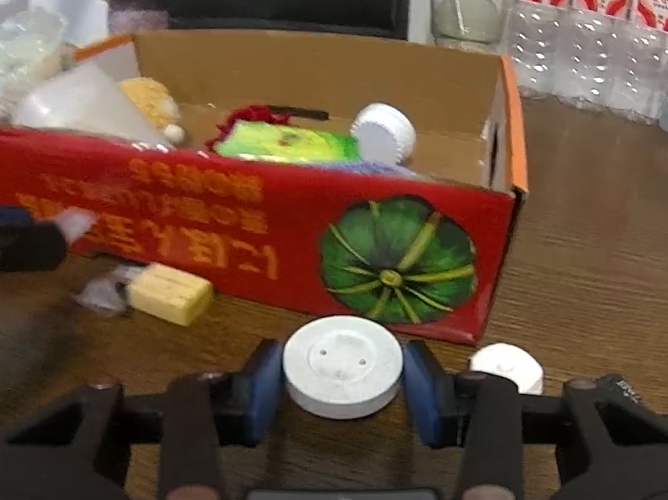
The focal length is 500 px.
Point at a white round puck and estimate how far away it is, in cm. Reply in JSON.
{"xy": [343, 375], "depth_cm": 13.3}
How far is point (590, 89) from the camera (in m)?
0.485
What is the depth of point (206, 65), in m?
0.409
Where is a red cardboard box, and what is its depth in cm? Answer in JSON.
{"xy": [233, 225], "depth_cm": 19.3}
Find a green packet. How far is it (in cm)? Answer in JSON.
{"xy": [287, 144], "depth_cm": 23.4}
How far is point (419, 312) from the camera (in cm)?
19.1
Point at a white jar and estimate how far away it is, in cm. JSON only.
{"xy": [385, 132], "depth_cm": 30.8}
